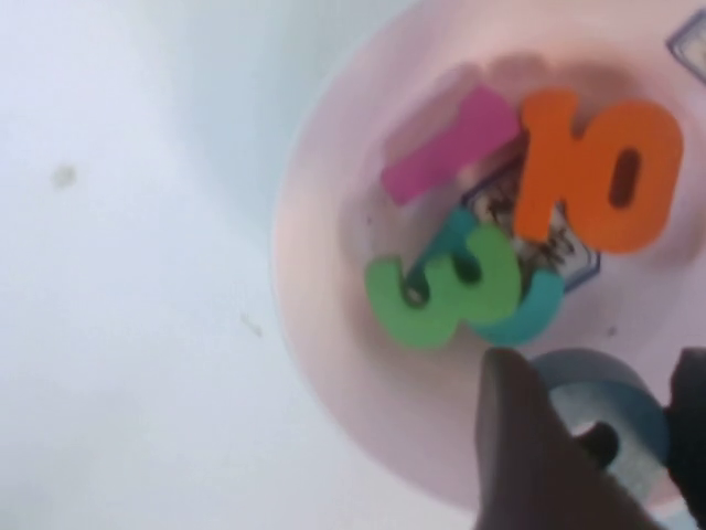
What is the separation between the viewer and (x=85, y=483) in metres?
0.236

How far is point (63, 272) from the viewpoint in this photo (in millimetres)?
223

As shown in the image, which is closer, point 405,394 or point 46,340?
point 405,394

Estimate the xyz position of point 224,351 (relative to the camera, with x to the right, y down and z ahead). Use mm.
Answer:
(-39, 26, 215)

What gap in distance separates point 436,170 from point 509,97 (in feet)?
0.090

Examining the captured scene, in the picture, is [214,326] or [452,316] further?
[214,326]

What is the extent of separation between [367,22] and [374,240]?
61mm

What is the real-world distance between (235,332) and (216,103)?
71 millimetres

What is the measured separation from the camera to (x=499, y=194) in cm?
18.5

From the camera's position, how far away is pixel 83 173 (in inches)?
8.46

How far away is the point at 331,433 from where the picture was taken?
0.212 meters

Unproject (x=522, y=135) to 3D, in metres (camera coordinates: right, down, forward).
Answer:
(0.048, -0.037, 0.181)

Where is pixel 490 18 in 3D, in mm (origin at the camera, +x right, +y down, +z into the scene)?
(36, -63, 166)

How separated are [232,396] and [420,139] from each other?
10.2 centimetres

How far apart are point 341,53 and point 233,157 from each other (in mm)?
45

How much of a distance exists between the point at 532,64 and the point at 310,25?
2.48 inches

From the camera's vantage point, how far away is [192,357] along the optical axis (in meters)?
0.218

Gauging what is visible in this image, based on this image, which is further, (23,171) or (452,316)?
(23,171)

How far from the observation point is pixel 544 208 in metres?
0.174

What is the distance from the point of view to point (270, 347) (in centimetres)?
21.1

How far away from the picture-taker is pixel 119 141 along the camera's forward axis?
210mm
